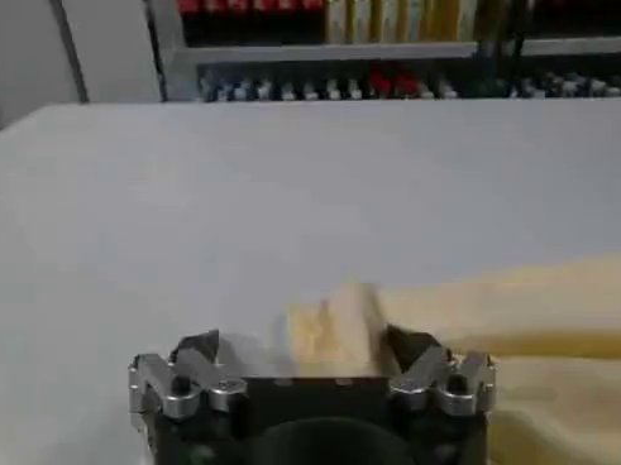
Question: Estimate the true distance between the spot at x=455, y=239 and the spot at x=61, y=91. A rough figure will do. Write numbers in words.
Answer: Two thousand one hundred sixty-six millimetres.

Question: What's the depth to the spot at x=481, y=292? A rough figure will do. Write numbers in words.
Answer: Two hundred forty-five millimetres.

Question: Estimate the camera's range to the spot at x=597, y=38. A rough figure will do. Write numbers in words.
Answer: One thousand one hundred ninety-nine millimetres.

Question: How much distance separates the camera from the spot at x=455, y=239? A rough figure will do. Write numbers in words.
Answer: Three hundred ten millimetres.

